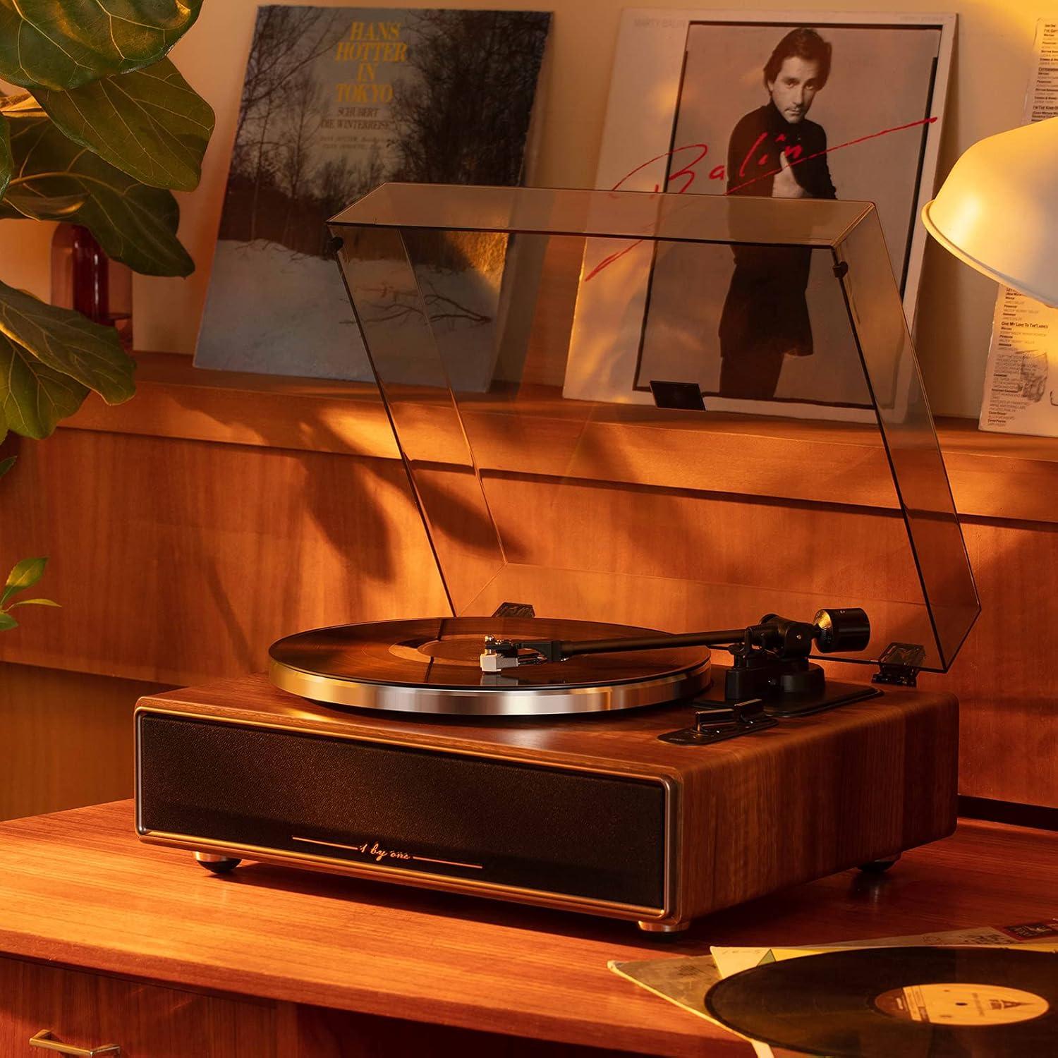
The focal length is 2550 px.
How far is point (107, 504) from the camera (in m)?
2.170
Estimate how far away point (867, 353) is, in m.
1.648
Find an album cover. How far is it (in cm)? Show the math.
Location: (757, 148)
Edges: (647, 402), (840, 15)
Apparent span = √((840 - 647)² + (402 - 15)²) = 432 px
Real span ≈ 33.7 cm
Distance from the camera = focal length · real span / apparent span = 2550 · 33.7 / 432 = 198.9 cm
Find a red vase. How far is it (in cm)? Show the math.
Location: (91, 281)
Edges: (55, 230), (131, 347)
Apparent span = √((131 - 55)² + (347 - 230)²) = 140 px
Real span ≈ 12.7 cm
Distance from the camera = focal length · real span / apparent span = 2550 · 12.7 / 140 = 231.3 cm
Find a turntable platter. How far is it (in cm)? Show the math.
Location: (459, 674)
Edges: (272, 661), (707, 674)
Apparent span = √((707 - 272)² + (674 - 661)²) = 435 px
Real span ≈ 28.9 cm
Distance from the camera = focal length · real span / apparent span = 2550 · 28.9 / 435 = 169.4 cm
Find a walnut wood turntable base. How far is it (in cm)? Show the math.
Location: (702, 816)
Edges: (137, 784), (950, 810)
Apparent span = √((950 - 137)² + (810 - 784)²) = 813 px
Real span ≈ 52.1 cm
Distance from the camera = focal length · real span / apparent span = 2550 · 52.1 / 813 = 163.4 cm
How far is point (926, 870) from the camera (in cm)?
177.1
